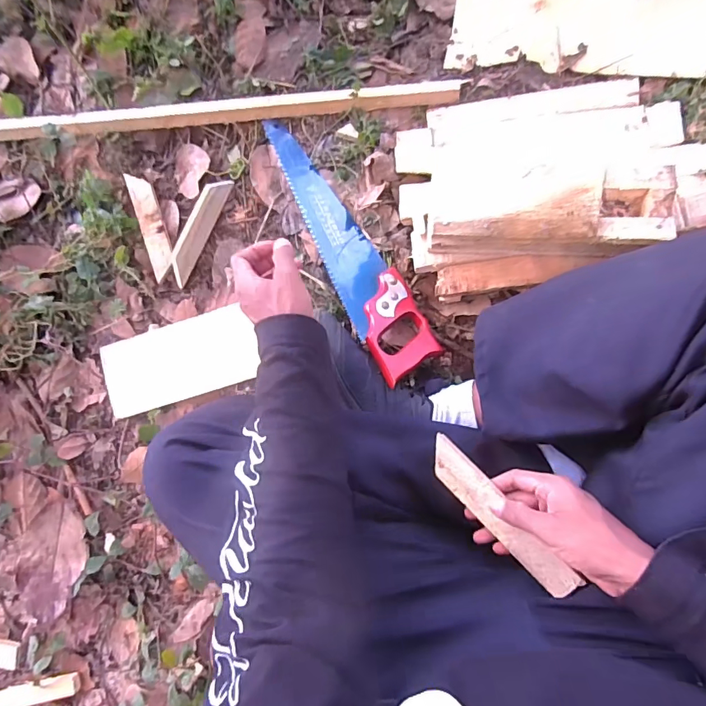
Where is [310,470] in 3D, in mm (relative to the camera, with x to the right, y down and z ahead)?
(-36, 99, 379)

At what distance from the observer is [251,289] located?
1.407 ft

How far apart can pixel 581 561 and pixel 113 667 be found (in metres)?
0.65

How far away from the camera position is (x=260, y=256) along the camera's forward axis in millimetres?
477

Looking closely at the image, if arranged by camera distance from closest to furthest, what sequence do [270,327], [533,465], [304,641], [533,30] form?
[304,641], [270,327], [533,465], [533,30]

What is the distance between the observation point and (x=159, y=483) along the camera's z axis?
41.5 cm

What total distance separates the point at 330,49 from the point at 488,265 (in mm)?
384

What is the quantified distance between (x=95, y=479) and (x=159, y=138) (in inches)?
20.44

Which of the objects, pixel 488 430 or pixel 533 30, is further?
pixel 533 30

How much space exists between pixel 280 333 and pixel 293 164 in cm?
32.6

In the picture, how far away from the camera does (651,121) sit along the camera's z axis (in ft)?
1.82

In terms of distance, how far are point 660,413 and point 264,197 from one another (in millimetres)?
546

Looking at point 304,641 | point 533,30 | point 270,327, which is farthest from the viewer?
point 533,30

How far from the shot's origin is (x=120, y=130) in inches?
26.67

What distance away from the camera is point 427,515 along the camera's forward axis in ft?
1.49

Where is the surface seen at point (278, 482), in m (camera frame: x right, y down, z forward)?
(-0.062, 0.108, 0.374)

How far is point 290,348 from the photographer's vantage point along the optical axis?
1.325 ft

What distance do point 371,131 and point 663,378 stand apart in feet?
1.52

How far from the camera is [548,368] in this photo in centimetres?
45.7

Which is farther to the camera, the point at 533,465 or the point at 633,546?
the point at 533,465

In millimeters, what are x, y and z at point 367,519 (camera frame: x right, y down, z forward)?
(14, 153, 411)

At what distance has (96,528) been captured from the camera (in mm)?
647

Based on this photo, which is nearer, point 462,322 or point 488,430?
point 488,430
